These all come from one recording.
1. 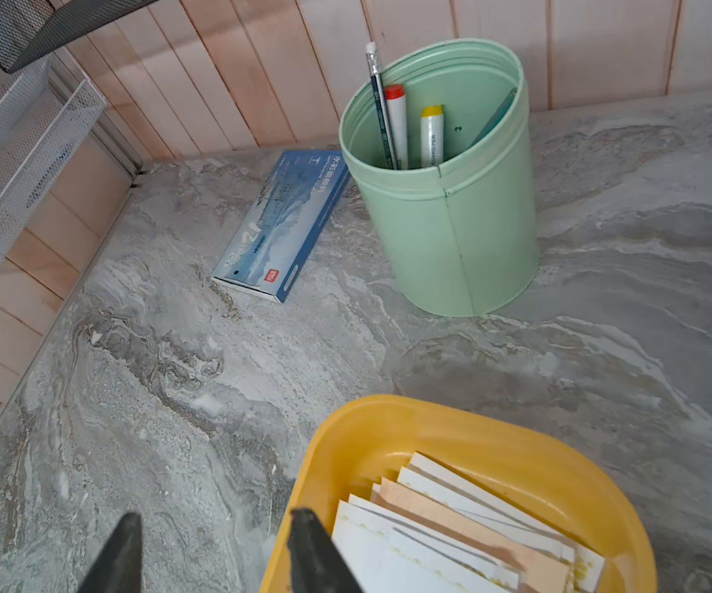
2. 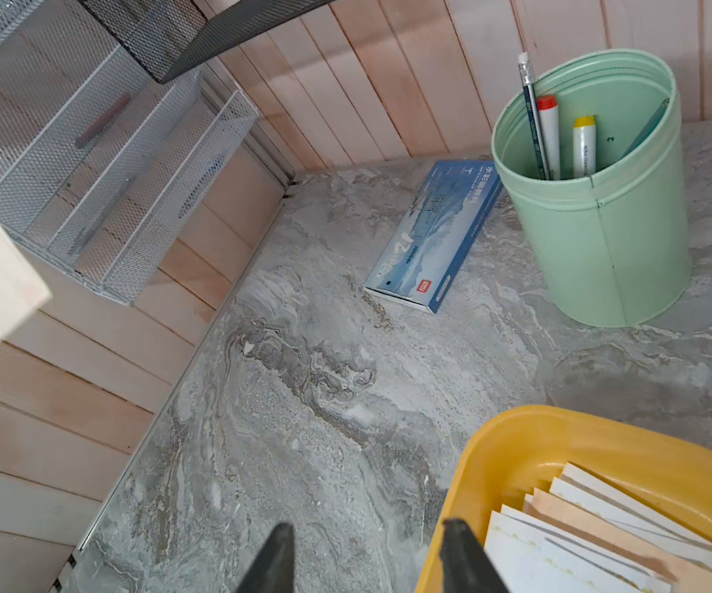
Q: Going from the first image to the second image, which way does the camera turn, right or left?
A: left
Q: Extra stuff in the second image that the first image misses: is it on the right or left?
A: left
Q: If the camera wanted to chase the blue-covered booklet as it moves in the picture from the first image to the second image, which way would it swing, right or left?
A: right
